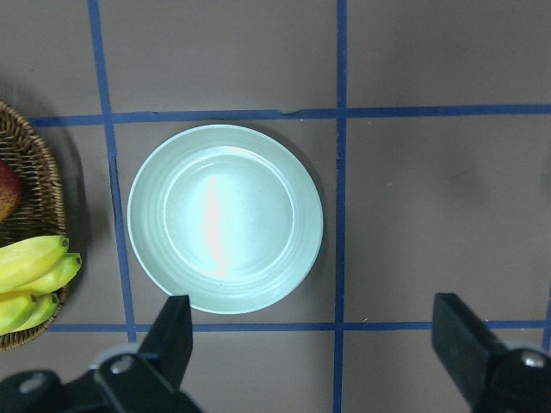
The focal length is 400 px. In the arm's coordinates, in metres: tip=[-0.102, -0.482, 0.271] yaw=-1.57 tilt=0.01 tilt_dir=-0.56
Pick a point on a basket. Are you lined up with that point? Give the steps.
Basket: pixel (39, 215)
Going straight down, the gripper lands at: (297, 194)
Gap right in the picture ~ -0.275 m
Gap up in the picture ~ -0.019 m
Picture right, in the arm's axes = (cos(yaw), sin(yaw)) = (cos(-1.57), sin(-1.57)) = (0.001, -1.000)
Picture up, in the arm's axes = (-sin(yaw), cos(yaw)) = (1.000, 0.001)
Move = gap right * picture right + gap up * picture up = -0.275 * (0.001, -1.000) + (-0.019) * (1.000, 0.001) = (-0.019, 0.275) m
Goal = tip + move = (-0.102, -0.482) + (-0.019, 0.275) = (-0.121, -0.207) m
Length of the move = sqrt((-0.019)**2 + 0.275**2) = 0.276 m
Lined up (within 0.02 m)? 0.276 >= 0.02, so no
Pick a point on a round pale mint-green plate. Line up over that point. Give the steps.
Round pale mint-green plate: pixel (226, 215)
Going straight down, the gripper lands at: (297, 194)
Gap right in the picture ~ -0.075 m
Gap up in the picture ~ -0.023 m
Picture right, in the arm's axes = (cos(yaw), sin(yaw)) = (cos(-1.57), sin(-1.57)) = (0.001, -1.000)
Picture up, in the arm's axes = (-sin(yaw), cos(yaw)) = (1.000, 0.001)
Move = gap right * picture right + gap up * picture up = -0.075 * (0.001, -1.000) + (-0.023) * (1.000, 0.001) = (-0.023, 0.075) m
Goal = tip + move = (-0.102, -0.482) + (-0.023, 0.075) = (-0.125, -0.407) m
Length of the move = sqrt((-0.023)**2 + 0.075**2) = 0.078 m
Lined up to begin with (within 0.02 m)? 0.078 >= 0.02, so no
